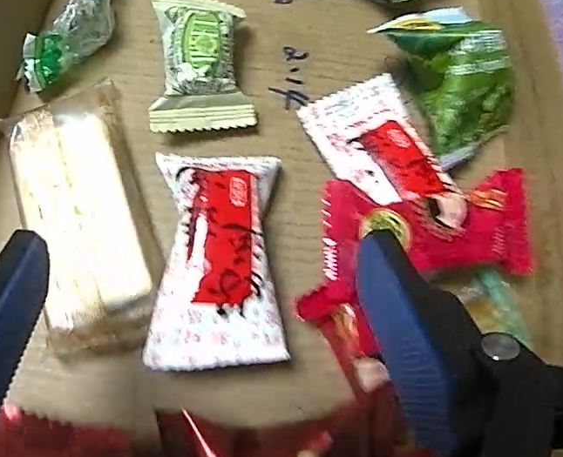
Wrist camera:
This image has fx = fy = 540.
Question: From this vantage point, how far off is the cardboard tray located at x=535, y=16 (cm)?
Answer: About 18.2 centimetres.

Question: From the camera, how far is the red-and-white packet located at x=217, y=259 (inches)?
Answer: About 5.7 inches.

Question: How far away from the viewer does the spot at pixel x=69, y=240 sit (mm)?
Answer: About 153 millimetres.

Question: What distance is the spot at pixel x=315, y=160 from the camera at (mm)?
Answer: About 182 millimetres.

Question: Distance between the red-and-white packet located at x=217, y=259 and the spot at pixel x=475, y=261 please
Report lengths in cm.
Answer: About 7.4 centimetres.

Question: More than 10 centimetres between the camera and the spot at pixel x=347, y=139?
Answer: Yep.

